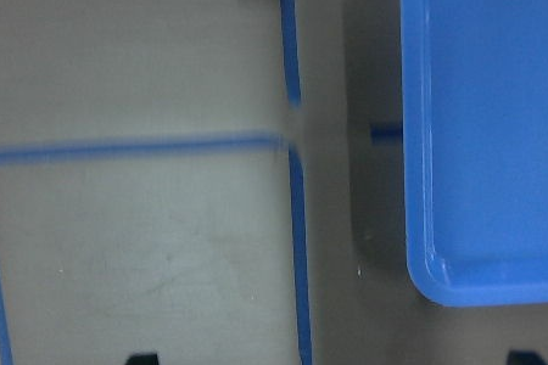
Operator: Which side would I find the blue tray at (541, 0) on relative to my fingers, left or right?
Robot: Right.
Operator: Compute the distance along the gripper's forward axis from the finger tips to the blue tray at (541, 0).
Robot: 10.0 inches.
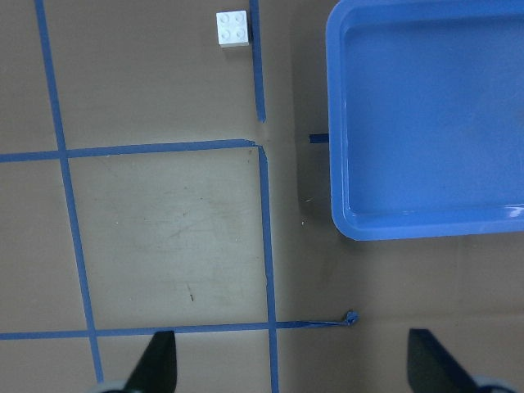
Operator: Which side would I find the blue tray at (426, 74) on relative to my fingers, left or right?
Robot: Right.
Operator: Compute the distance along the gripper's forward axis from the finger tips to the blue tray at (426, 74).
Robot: 11.5 inches.
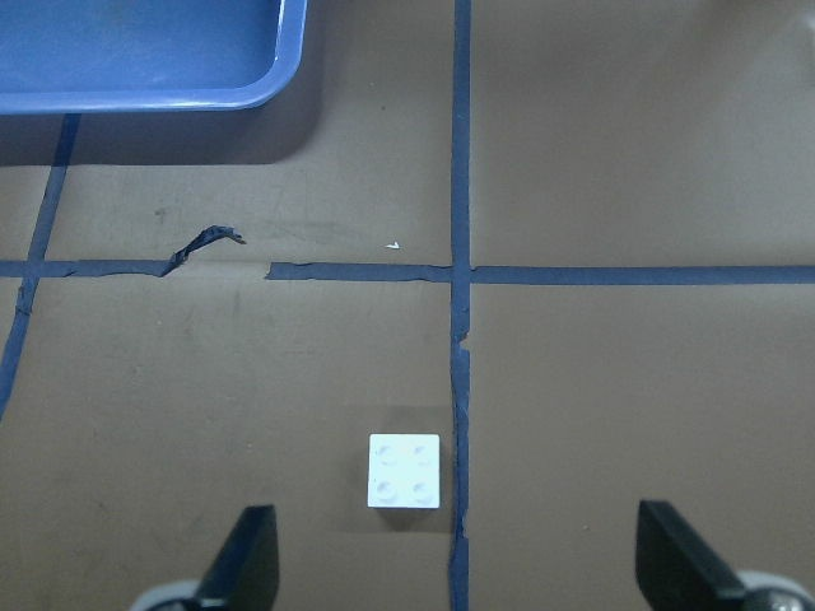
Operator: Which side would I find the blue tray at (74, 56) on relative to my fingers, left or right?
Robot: Left.
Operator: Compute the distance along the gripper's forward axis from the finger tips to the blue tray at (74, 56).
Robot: 9.4 inches.
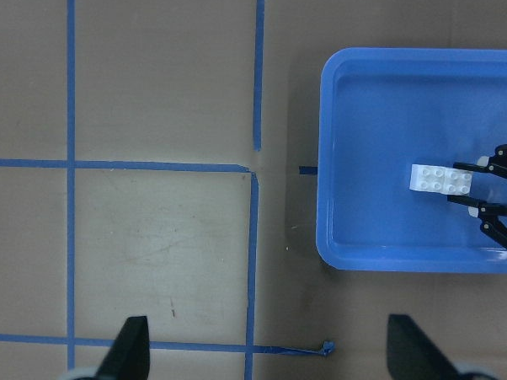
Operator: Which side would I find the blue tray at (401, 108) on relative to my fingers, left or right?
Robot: Right.
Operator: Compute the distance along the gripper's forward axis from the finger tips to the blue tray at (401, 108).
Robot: 13.7 inches.
